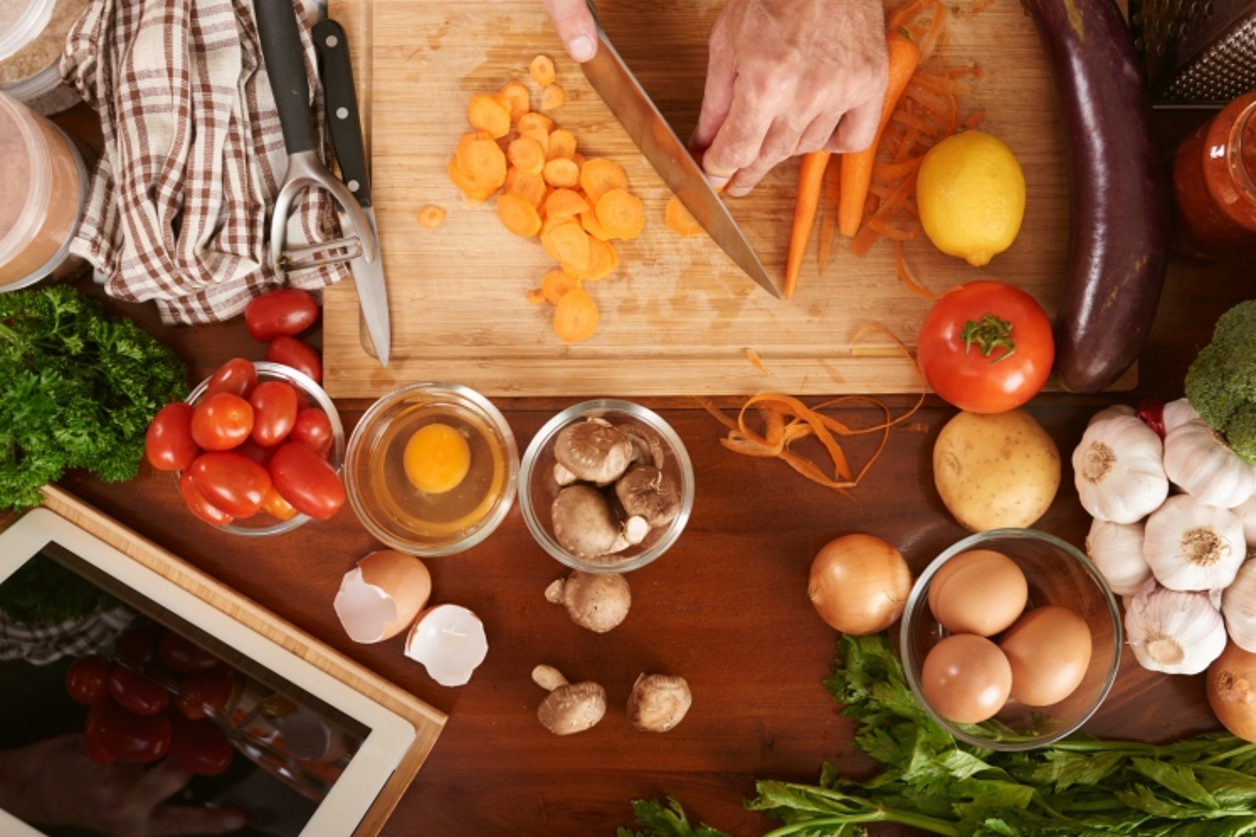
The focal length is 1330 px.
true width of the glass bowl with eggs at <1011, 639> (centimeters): 12.2
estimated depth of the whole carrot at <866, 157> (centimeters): 77.6
